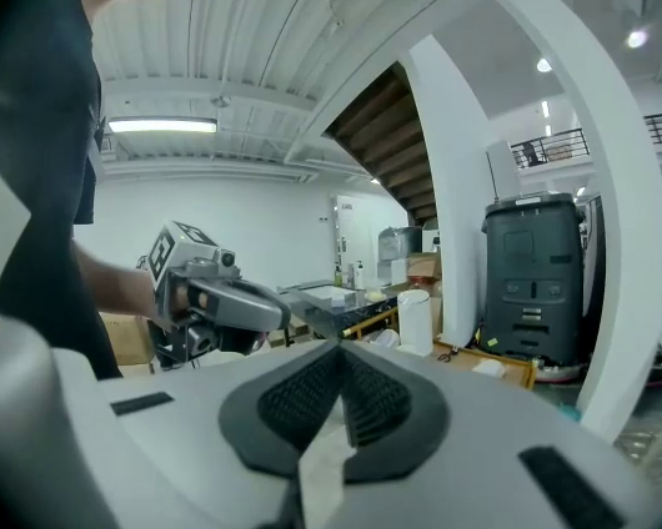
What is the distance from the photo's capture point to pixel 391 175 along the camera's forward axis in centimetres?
254.3

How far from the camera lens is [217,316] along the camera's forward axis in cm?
15.9

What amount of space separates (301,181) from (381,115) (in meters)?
2.013

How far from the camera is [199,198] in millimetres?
2604

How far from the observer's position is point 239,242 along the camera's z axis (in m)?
2.915

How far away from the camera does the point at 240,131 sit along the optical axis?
80.93 inches

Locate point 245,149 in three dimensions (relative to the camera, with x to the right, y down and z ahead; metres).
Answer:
(-1.381, -1.803, 2.557)

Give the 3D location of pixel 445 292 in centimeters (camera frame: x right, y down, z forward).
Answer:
(69.6, 18.1, 103.8)

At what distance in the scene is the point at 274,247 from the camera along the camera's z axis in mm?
3178

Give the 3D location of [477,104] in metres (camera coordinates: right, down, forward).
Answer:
(2.052, -2.252, 1.677)

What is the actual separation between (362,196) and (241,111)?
2.959m

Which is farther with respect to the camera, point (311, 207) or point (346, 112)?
point (311, 207)

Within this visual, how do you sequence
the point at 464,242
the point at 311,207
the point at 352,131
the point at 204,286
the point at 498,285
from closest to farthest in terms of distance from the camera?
the point at 204,286 → the point at 498,285 → the point at 464,242 → the point at 352,131 → the point at 311,207

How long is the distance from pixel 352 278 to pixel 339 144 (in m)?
1.897

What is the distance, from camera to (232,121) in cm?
186.2

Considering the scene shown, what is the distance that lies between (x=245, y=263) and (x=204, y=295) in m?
3.070

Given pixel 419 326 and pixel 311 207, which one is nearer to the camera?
pixel 419 326

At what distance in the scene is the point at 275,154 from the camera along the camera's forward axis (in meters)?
2.835

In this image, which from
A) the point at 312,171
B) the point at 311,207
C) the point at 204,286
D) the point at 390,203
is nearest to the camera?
the point at 204,286

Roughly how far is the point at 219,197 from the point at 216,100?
183.3 cm

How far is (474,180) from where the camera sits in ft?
3.883

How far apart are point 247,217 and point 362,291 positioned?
2.584m

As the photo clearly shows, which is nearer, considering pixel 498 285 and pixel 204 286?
pixel 204 286
